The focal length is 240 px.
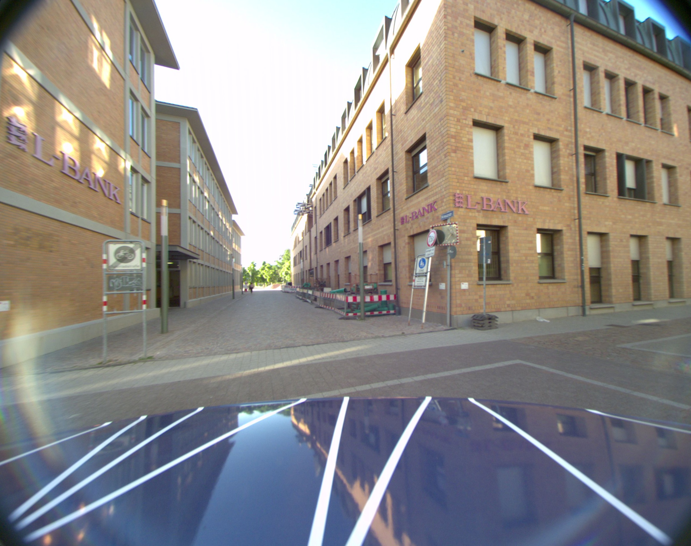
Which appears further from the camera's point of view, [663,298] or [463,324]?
[663,298]

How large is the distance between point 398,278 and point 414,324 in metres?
2.64

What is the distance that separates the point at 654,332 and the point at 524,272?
3.64 meters

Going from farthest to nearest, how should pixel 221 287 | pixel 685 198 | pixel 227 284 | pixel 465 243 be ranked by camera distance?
pixel 227 284 → pixel 221 287 → pixel 685 198 → pixel 465 243

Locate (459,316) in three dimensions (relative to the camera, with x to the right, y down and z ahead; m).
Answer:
(3.74, 1.37, 8.06)

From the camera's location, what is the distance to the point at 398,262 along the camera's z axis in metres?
11.3

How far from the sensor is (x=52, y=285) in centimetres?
636

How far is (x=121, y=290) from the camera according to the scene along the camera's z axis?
9.42 m

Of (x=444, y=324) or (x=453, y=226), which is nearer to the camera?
(x=453, y=226)

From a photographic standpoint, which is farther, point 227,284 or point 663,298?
point 227,284

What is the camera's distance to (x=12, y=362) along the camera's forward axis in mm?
5083

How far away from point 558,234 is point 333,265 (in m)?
15.8

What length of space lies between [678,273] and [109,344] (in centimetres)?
2516

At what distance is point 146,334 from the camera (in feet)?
28.8

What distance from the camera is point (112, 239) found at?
8.81 m

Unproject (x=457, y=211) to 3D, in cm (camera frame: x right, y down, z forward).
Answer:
(371, -217, 814)

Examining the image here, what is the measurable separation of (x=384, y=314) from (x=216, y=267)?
879 inches

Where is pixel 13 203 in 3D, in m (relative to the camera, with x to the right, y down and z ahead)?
(-7.36, -1.60, 5.37)

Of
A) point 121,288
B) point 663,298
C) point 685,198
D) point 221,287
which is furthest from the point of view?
point 221,287

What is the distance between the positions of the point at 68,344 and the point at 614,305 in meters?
19.7

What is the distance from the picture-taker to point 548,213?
9.54 meters

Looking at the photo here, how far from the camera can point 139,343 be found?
740 cm

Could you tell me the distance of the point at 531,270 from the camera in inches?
361
